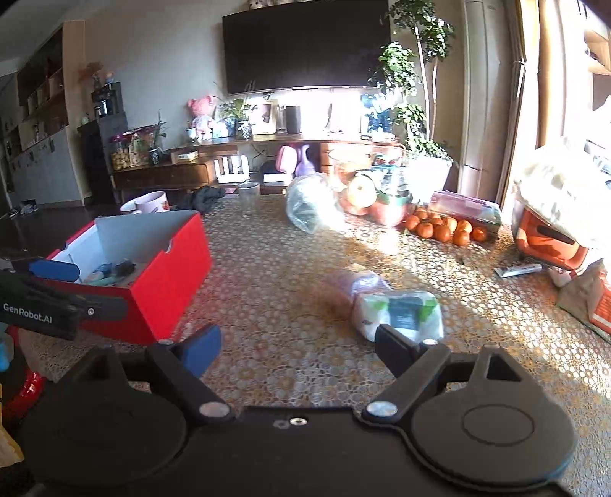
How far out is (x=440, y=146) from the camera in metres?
1.479

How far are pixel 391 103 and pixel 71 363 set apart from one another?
2019mm

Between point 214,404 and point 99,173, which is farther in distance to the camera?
point 99,173

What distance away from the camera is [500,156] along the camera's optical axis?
1.227 metres

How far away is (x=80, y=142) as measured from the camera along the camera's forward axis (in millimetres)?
2190

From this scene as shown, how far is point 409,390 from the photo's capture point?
6.3 cm

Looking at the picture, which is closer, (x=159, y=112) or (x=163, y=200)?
(x=163, y=200)

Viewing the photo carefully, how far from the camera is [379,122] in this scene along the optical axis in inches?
68.00

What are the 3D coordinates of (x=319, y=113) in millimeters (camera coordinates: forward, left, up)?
(1833, -135, 1051)

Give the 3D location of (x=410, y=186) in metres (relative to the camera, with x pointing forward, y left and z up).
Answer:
(0.560, -0.235, 0.160)

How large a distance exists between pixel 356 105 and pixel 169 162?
4.907ft

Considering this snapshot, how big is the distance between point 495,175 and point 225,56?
197.9 cm

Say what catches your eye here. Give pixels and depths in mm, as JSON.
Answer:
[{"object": "red box", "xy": [164, 275], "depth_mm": 352}, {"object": "green-and-white plastic packet", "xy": [400, 310], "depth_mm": 333}]

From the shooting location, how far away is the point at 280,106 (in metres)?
1.846

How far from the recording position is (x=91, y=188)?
2.330 metres

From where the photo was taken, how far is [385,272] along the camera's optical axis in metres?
0.462

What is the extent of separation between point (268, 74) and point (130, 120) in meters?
1.501

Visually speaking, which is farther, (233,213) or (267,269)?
(233,213)
